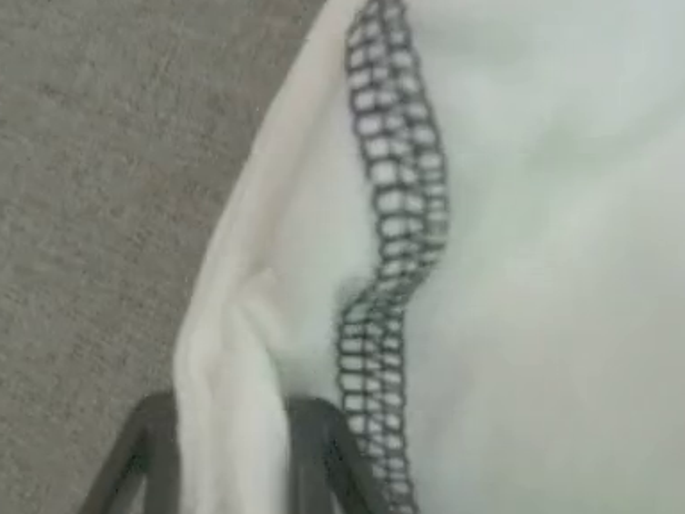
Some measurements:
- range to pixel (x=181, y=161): 146 millimetres
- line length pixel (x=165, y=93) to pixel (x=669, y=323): 87 millimetres
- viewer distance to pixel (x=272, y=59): 147 millimetres
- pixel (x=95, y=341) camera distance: 141 millimetres
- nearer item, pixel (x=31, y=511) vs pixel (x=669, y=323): Pixel (x=669, y=323)
